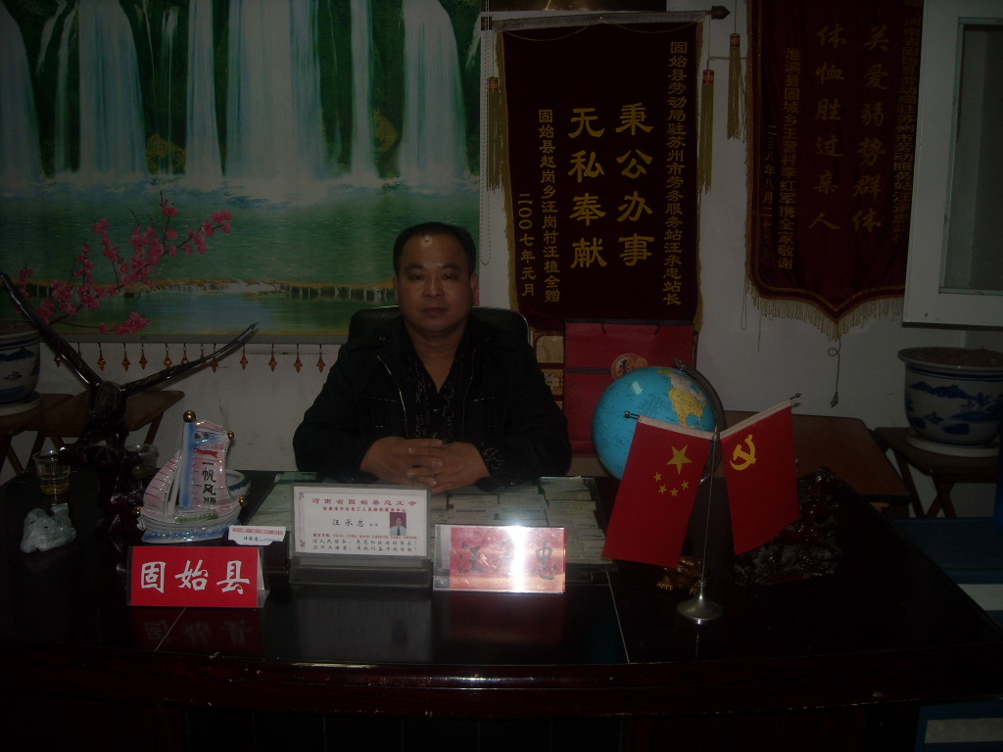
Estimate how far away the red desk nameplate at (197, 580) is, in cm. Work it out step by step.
Endpoints: (129, 577), (263, 577)
True span ≈ 20.3 cm
Span in the image = 263 - 129 = 134 px
Focal length ≈ 1010 px
Distance from the camera = focal length * true span / span in the image = 1010 * 20.3 / 134 = 153.0 cm
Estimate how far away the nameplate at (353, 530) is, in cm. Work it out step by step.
Endpoints: (292, 535), (430, 535)
True span ≈ 21.9 cm
Span in the image = 430 - 292 = 138 px
Distance from the camera = focal length * true span / span in the image = 1010 * 21.9 / 138 = 160.3 cm
